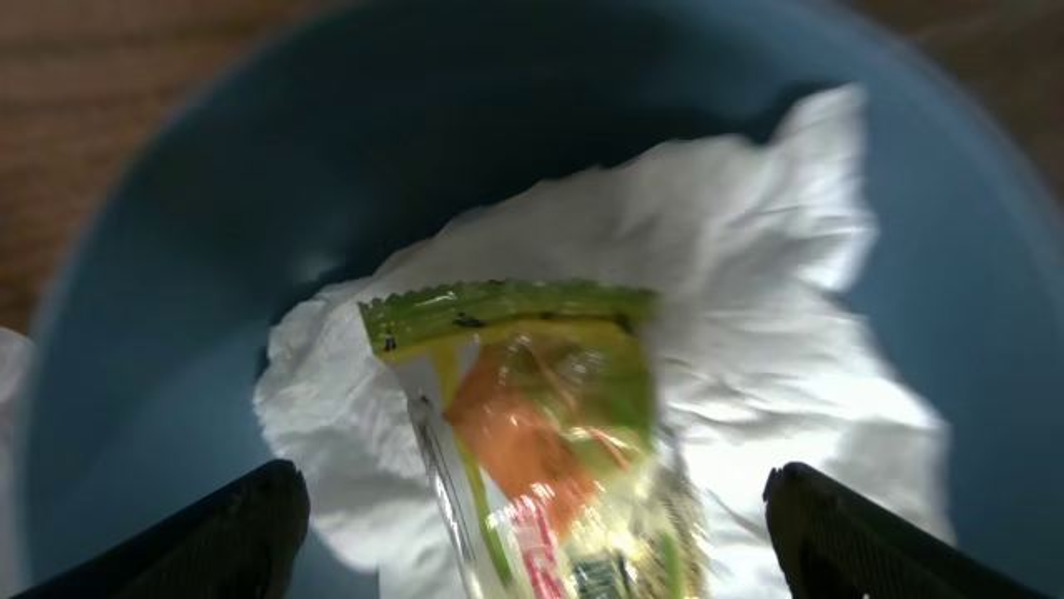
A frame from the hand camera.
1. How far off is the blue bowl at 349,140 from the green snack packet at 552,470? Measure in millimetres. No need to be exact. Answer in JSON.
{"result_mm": 78}
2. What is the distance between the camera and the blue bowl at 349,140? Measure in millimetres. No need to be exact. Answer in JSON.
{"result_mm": 106}
